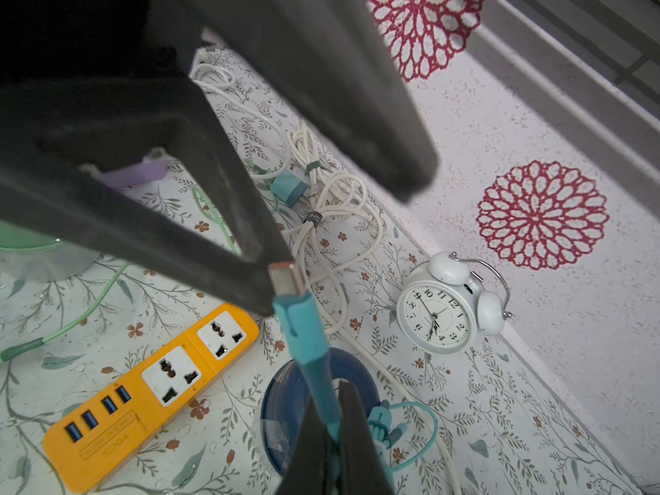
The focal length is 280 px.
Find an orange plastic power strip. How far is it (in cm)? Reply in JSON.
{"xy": [91, 442], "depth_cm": 19.6}
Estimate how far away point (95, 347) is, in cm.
24.8
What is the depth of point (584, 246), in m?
0.426
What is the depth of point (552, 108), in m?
0.390
